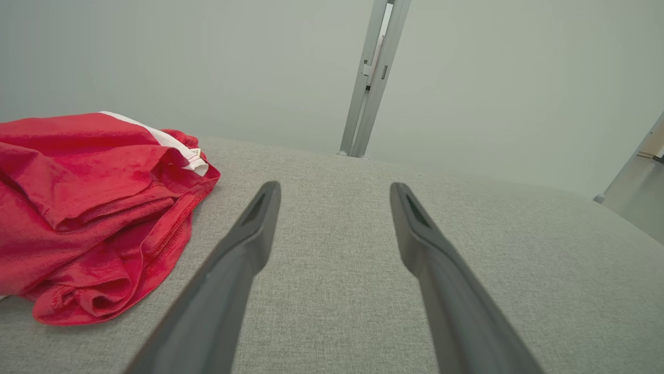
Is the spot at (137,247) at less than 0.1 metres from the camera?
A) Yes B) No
B
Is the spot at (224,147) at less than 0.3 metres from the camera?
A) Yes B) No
B
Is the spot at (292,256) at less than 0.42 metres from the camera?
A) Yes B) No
A
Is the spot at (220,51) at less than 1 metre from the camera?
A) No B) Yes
B
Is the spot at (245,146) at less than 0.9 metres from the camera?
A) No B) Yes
B
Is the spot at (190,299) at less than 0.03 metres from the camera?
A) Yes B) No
B
